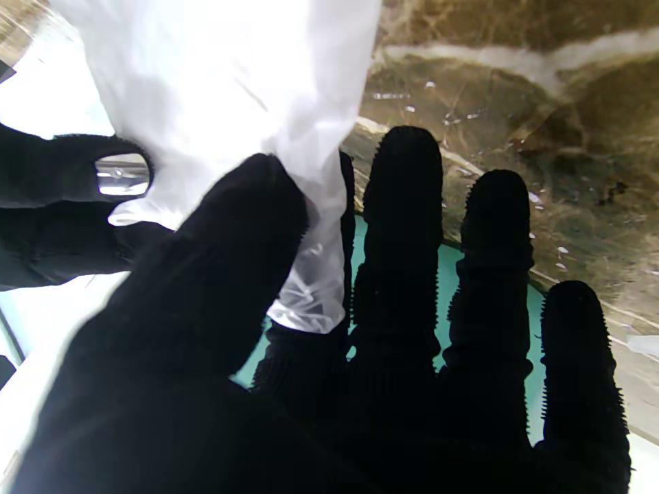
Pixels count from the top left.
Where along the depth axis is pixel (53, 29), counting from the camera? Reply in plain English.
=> Pixel (53, 29) appears at a camera distance of 27cm.
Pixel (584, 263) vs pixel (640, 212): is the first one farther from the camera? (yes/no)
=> Yes
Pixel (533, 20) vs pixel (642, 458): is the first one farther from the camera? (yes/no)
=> No
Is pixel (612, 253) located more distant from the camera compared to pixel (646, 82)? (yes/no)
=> Yes
